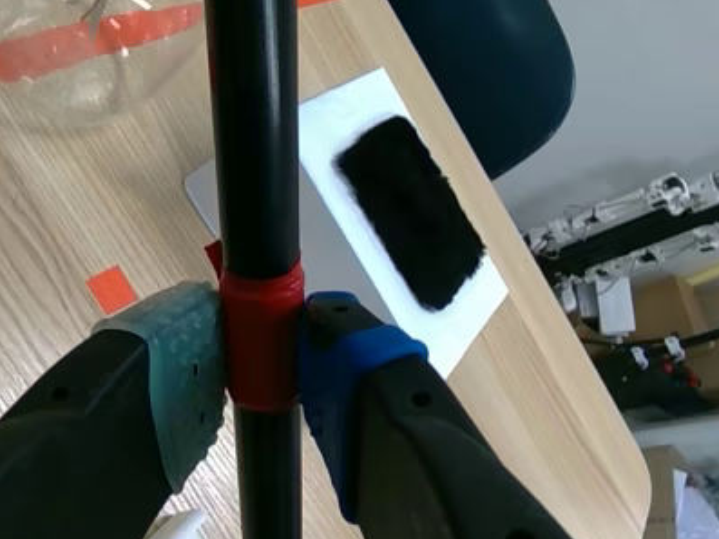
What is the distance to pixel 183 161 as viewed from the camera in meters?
0.383

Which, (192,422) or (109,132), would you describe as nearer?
(192,422)

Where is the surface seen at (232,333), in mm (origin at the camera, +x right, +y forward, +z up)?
(-21, 119, -11)

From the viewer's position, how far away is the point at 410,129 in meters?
0.402

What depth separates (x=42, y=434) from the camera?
7.4 cm

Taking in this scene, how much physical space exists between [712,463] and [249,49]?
96.97 inches

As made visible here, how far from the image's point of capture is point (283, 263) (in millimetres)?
116

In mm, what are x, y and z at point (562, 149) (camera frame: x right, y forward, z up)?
(500, 1787, 297)

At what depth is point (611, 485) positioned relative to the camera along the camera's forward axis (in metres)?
0.621

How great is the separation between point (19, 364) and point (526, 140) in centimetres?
53.0

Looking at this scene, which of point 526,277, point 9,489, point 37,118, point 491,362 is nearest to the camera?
point 9,489

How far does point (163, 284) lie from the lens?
0.347m

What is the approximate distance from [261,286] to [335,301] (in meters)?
0.013

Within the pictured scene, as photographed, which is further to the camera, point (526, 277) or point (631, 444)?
point (631, 444)

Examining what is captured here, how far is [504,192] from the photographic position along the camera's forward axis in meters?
1.954

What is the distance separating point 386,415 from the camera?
0.285 feet

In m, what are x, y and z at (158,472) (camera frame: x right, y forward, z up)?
(-0.030, 0.102, -0.030)

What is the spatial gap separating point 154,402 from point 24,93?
0.908 ft

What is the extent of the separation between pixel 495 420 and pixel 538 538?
1.544 feet

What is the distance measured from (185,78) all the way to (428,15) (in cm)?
32.3

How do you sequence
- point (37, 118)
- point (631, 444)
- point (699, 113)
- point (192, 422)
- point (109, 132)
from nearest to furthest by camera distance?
point (192, 422) < point (37, 118) < point (109, 132) < point (631, 444) < point (699, 113)

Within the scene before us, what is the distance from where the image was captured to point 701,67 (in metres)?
1.524

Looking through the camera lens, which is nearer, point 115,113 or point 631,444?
point 115,113
